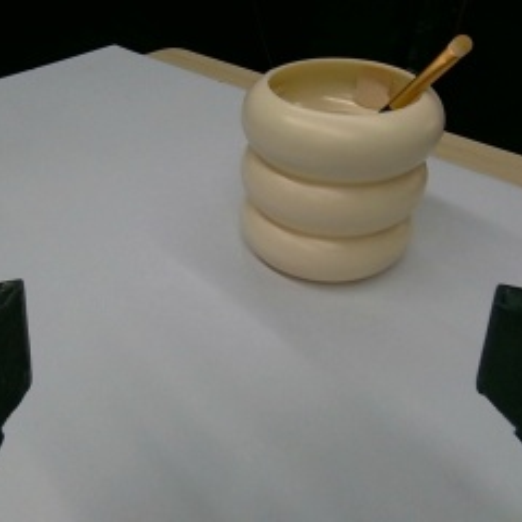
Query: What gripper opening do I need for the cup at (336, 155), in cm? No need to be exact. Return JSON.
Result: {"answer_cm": 10}
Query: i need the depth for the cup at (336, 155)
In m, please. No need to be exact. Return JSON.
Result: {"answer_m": 0.21}
